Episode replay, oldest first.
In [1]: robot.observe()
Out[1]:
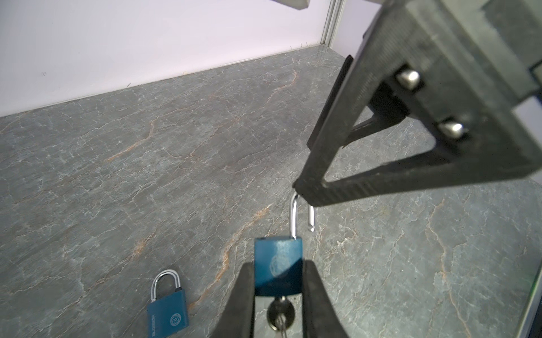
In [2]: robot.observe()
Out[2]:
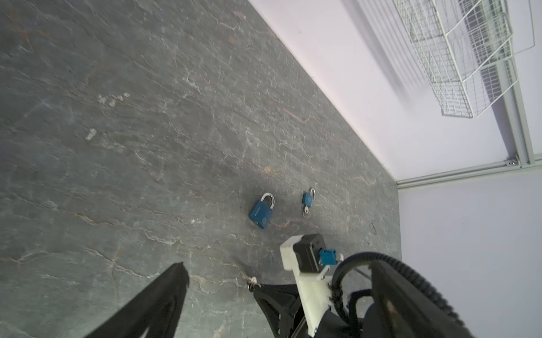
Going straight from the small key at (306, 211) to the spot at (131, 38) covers 43.3 cm.
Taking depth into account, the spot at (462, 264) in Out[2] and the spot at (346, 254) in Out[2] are 46.4 cm apart.
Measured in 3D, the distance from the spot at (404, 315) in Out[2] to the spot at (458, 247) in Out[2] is 86.8 cm.
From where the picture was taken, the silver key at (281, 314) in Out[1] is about 8.8 cm away.
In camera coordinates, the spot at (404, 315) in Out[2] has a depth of 7.2 cm.
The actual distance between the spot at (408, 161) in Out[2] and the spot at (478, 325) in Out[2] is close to 52.6 cm.
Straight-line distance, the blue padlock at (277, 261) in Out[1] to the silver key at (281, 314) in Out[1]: 2.2 cm.
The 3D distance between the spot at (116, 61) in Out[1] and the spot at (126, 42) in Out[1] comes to 4.4 cm.
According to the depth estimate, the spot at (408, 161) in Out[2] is 82.0 cm from the camera.
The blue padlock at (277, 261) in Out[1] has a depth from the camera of 9.2 cm.
